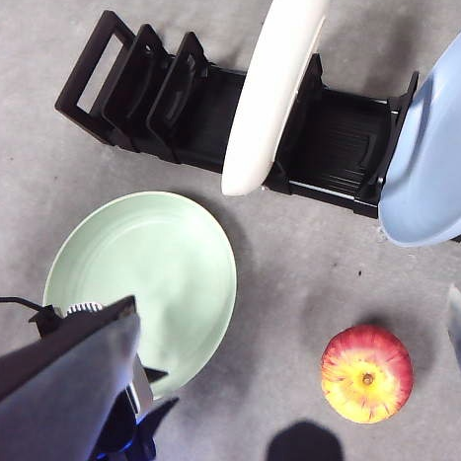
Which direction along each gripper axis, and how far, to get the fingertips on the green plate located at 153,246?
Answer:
left by 14.5 cm, down by 11.3 cm, forward by 29.6 cm
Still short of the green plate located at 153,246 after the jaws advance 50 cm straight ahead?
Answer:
no
